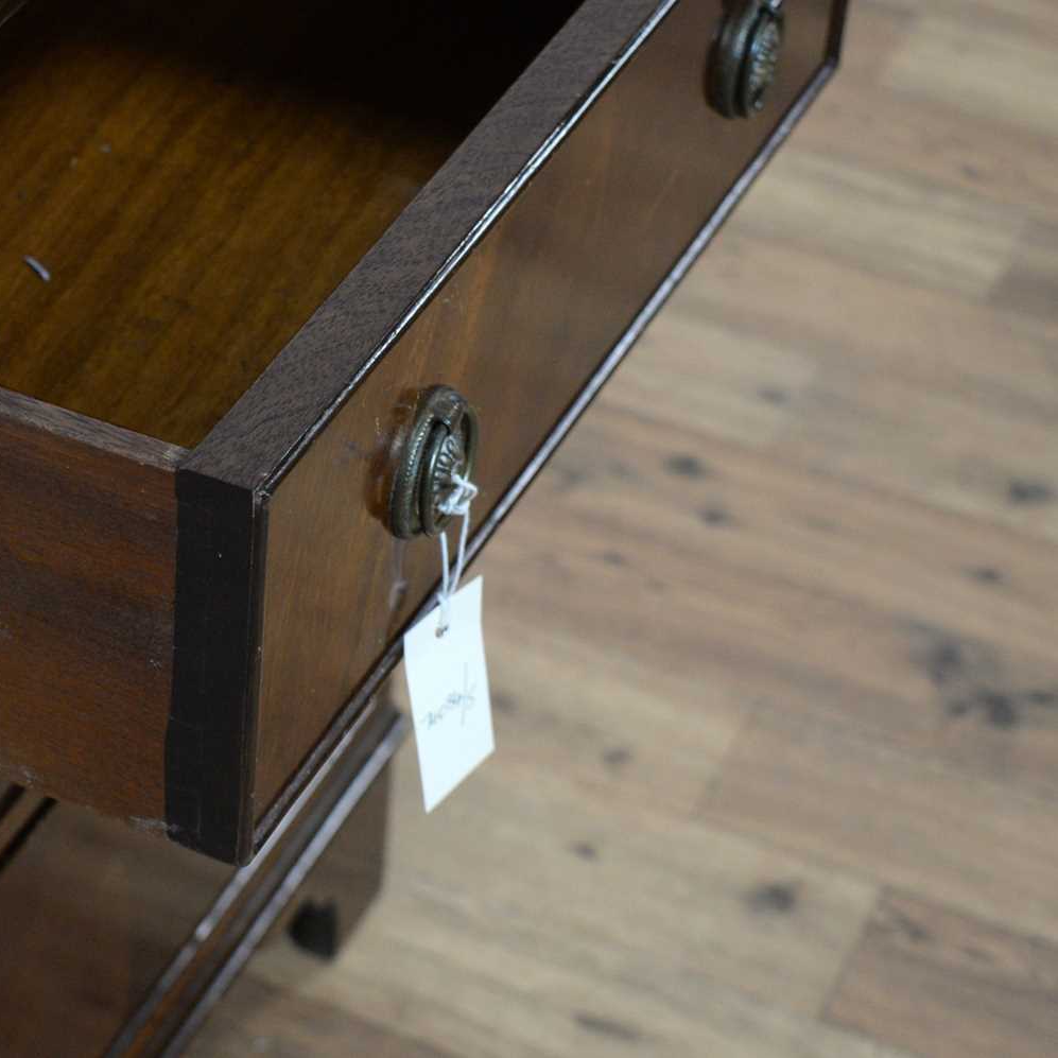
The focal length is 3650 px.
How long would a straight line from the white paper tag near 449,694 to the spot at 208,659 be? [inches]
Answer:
4.9 in
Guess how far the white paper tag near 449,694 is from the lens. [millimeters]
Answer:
881 mm
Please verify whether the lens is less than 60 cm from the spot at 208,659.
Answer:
no
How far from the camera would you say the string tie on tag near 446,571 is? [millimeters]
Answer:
868 mm
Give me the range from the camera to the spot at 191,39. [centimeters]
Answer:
95.9 cm
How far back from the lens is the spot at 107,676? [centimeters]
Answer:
78.5 cm
